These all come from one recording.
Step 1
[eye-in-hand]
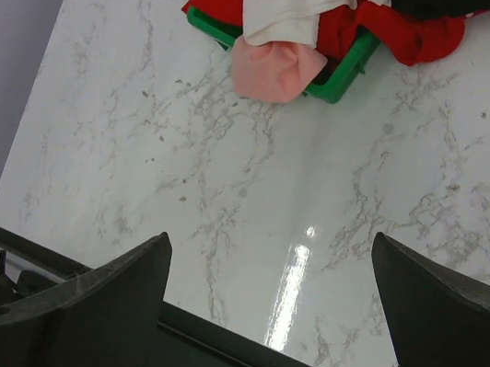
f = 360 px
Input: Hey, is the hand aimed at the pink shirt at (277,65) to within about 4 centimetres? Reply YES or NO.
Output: NO.
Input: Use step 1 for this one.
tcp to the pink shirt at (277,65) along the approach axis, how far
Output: About 27.6 centimetres.
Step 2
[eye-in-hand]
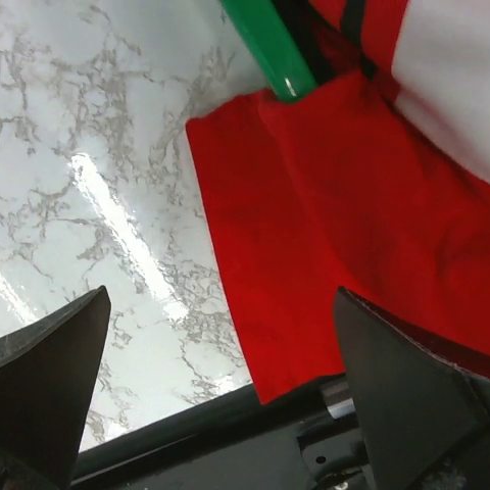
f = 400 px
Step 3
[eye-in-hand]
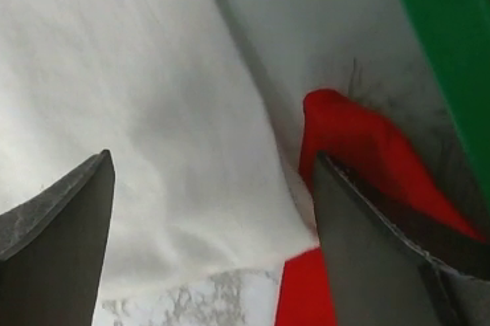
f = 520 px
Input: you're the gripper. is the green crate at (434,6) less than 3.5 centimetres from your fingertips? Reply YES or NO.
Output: NO.
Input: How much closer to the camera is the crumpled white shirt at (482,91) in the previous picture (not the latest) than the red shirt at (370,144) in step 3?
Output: 3.7 centimetres.
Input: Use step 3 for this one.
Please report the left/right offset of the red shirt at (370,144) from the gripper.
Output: 4.3 centimetres right.
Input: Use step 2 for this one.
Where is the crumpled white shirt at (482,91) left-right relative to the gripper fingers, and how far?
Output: 7.0 centimetres right.
